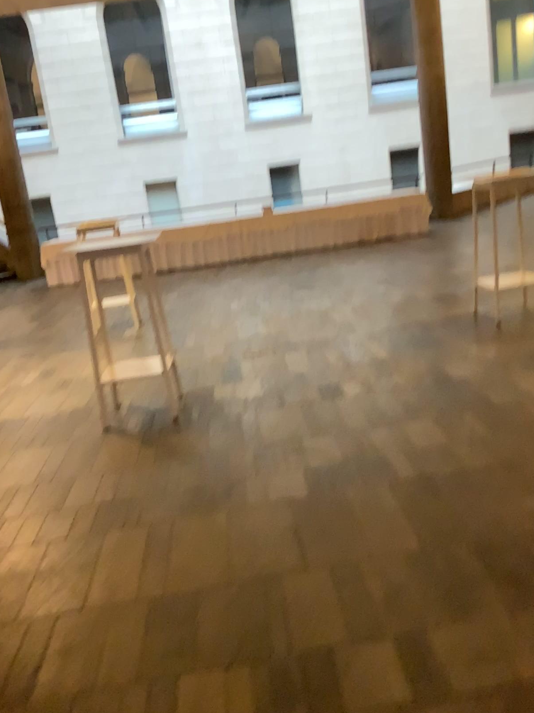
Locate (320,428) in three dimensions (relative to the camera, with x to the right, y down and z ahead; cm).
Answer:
(31, 42, 413)

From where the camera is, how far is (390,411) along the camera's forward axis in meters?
4.23

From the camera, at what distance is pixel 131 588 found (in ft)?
9.15

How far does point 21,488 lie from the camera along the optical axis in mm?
3900

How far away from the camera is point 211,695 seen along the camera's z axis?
85.5 inches

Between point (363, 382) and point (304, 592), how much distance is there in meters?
2.38

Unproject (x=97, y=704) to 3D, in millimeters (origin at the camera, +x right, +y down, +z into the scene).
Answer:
(-516, 1064, 2197)

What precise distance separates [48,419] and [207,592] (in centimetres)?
271

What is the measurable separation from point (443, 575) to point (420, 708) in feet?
2.13

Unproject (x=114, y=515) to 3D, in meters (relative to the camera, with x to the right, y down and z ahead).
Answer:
(-0.73, 0.76, 3.43)

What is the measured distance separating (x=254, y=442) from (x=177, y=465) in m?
0.46

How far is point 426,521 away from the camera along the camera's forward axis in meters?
2.95

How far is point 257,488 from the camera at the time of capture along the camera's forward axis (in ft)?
11.5

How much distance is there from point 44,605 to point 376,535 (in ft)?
4.38

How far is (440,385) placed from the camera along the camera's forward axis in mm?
4551

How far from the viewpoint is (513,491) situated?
10.1ft

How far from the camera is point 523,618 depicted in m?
2.29
